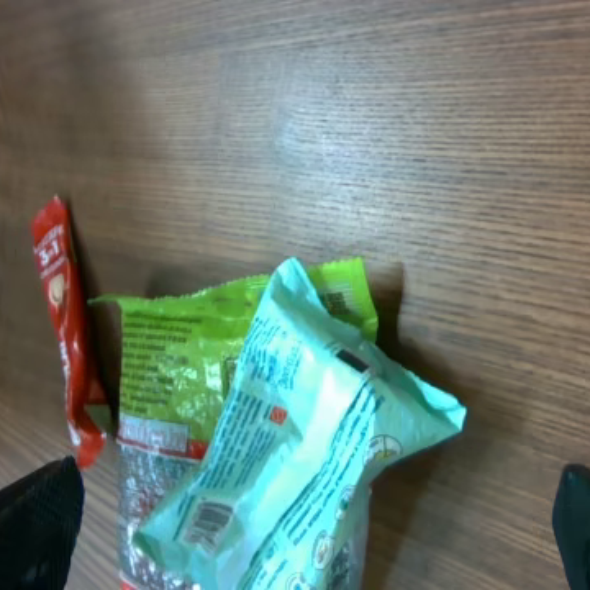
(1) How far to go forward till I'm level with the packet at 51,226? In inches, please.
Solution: 8.8 in ahead.
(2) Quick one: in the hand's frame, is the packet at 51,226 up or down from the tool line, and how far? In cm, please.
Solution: The gripper should go 2.2 cm down.
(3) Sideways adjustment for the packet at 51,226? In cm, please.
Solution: Just about 15.7 cm left.
